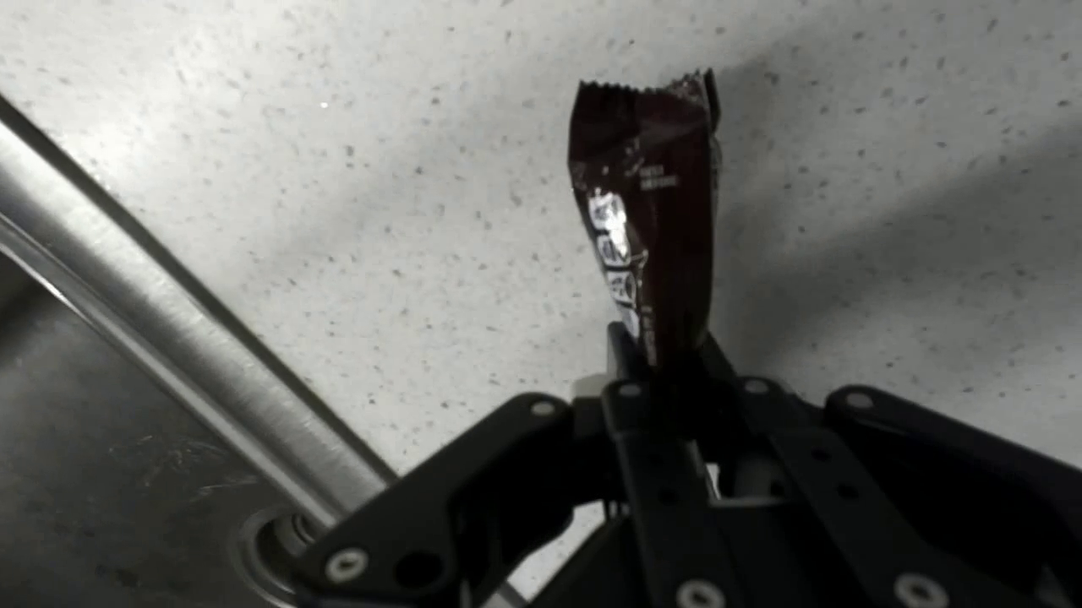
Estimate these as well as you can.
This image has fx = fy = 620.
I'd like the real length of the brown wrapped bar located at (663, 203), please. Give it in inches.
2.2
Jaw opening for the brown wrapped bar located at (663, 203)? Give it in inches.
1.1
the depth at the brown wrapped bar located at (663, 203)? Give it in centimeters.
12.6
